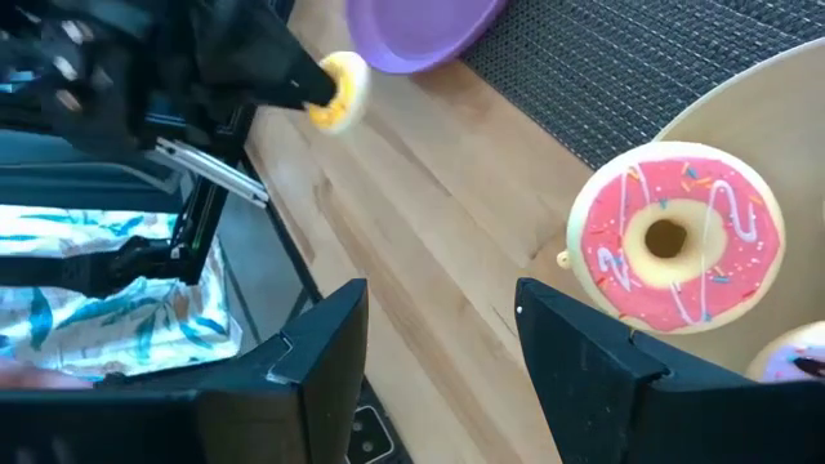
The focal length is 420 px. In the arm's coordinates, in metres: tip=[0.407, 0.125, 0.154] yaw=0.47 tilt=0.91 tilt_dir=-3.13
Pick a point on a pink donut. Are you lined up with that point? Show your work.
Pink donut: at (673, 245)
Going straight down, the gripper lands at: (625, 276)
Gap right in the picture ≈ 0.014 m
Gap up in the picture ≈ 0.013 m
Picture right, in the arm's axes = (cos(yaw), sin(yaw)) = (cos(0.47), sin(0.47)) = (0.892, 0.453)
Picture up, in the arm's axes = (-sin(yaw), cos(yaw)) = (-0.453, 0.892)
Move = gap right × picture right + gap up × picture up = 0.014 × (0.892, 0.453) + 0.013 × (-0.453, 0.892) = (0.007, 0.018) m
Target = tip + move = (0.407, 0.125) + (0.007, 0.018) = (0.414, 0.143) m
Distance to move = √(0.007² + 0.018²) = 0.019 m
Lined up (within 0.02 m)? 0.019 < 0.02, so yes
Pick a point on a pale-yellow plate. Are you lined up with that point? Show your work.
Pale-yellow plate: at (774, 117)
Going straight down, the gripper lands at: (625, 276)
Gap right in the picture ≈ 0.043 m
Gap up in the picture ≈ 0.067 m
Picture right, in the arm's axes = (cos(yaw), sin(yaw)) = (cos(0.47), sin(0.47)) = (0.892, 0.453)
Picture up, in the arm's axes = (-sin(yaw), cos(yaw)) = (-0.453, 0.892)
Move = gap right × picture right + gap up × picture up = 0.043 × (0.892, 0.453) + 0.067 × (-0.453, 0.892) = (0.008, 0.079) m
Target = tip + move = (0.407, 0.125) + (0.008, 0.079) = (0.415, 0.204) m
Distance to move = √(0.008² + 0.079²) = 0.079 m
Lined up (within 0.02 m)? 0.079 ≥ 0.02, so no
